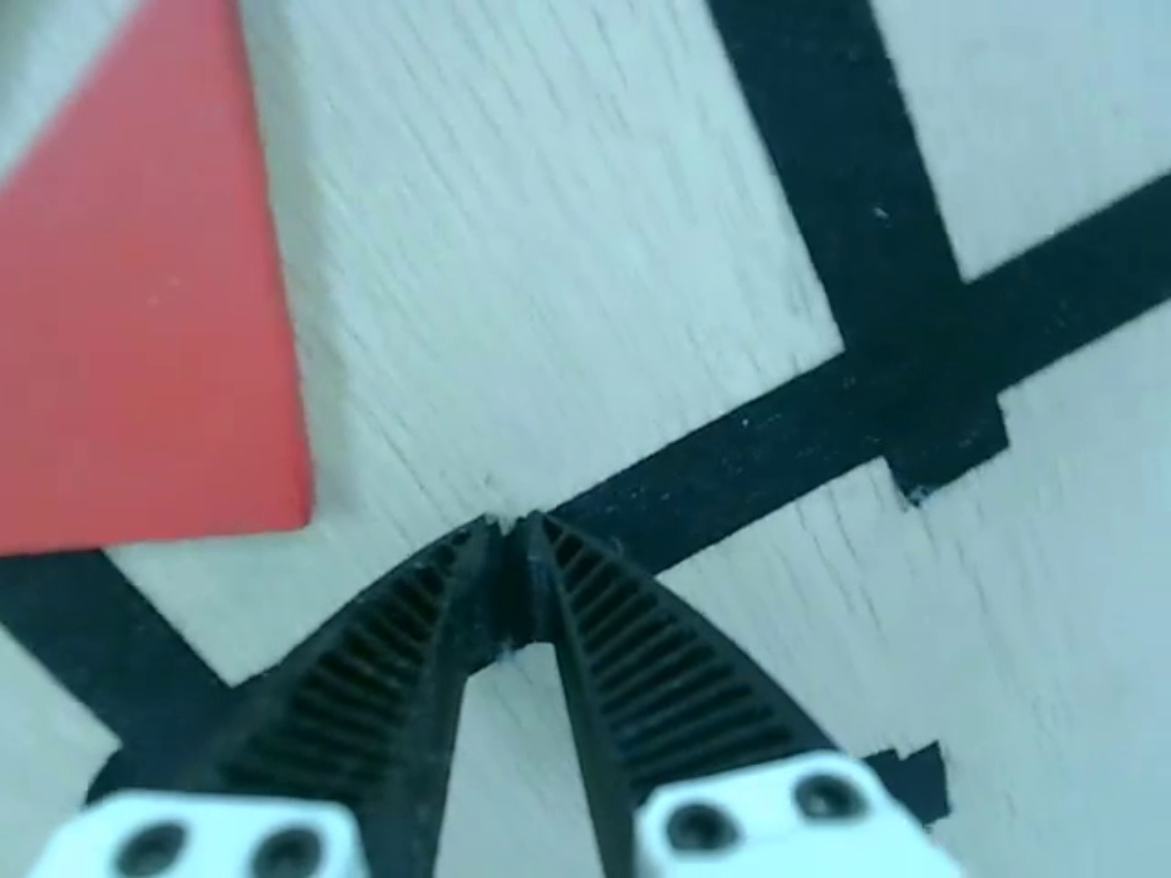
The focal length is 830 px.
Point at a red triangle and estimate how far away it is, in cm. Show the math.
Pixel: (152, 406)
Edges: (113, 44), (156, 536)
Span in pixels = sqrt((156 - 113)**2 + (536 - 44)**2) = 494 px
Physical span ~ 5.9 cm
Depth = focal length * physical span / span in pixels = 830 * 5.9 / 494 = 9.9 cm
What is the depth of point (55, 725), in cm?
11.9
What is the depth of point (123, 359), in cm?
10.1
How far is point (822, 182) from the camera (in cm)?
10.4
